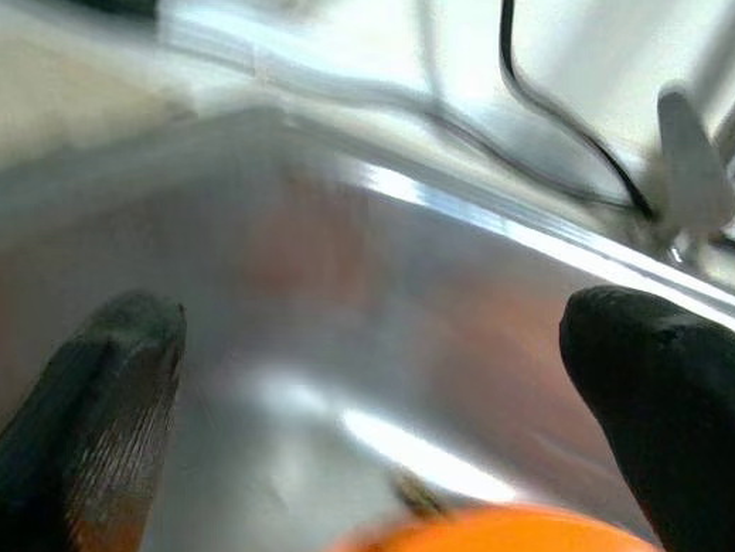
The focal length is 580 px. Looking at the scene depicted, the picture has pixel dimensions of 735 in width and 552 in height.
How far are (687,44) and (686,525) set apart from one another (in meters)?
0.346

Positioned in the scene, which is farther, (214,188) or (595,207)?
(595,207)

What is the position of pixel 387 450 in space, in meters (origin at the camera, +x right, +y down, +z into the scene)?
(0.013, 0.113, 0.371)

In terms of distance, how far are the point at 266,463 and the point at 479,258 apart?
0.178 m

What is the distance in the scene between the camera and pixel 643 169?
36.1 centimetres

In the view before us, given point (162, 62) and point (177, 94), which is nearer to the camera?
point (177, 94)

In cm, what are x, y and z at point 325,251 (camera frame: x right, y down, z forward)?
(-2.5, -1.5, 32.5)

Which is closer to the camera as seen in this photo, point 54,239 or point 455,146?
point 54,239

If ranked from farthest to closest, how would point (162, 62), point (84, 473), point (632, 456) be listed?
point (162, 62)
point (632, 456)
point (84, 473)

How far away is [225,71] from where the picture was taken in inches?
15.19

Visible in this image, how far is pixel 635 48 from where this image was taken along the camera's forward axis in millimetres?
349

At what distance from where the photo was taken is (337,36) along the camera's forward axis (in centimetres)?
41.2

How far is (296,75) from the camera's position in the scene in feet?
1.338

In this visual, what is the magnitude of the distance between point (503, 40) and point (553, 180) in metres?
0.108

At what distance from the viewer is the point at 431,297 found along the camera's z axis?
1.110 feet

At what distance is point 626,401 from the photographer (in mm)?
84

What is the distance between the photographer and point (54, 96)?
26.8cm

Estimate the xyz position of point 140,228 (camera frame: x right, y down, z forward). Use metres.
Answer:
(-0.102, -0.022, 0.248)

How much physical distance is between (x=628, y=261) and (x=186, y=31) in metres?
0.343

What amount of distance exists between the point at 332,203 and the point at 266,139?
0.050 m

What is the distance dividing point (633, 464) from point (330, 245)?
9.86 inches

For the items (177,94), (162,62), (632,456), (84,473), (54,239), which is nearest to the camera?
(84,473)

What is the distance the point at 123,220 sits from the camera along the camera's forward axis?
0.776 feet
